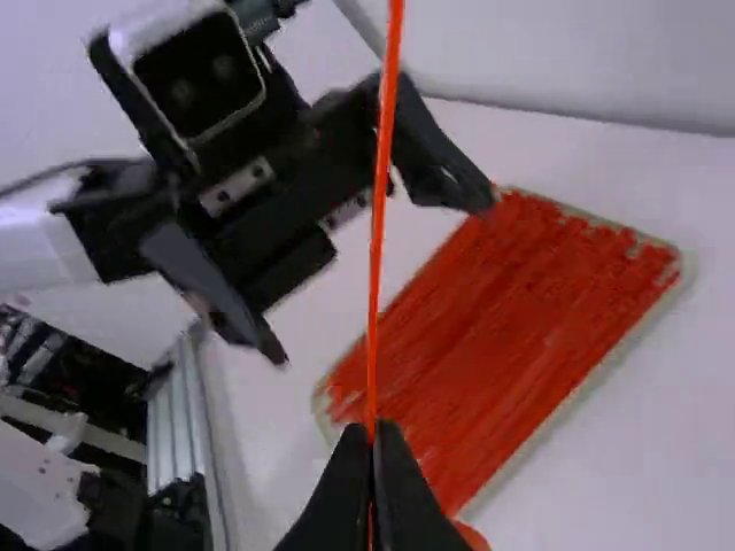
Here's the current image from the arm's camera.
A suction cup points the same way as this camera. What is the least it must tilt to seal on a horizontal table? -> Roughly 56 degrees
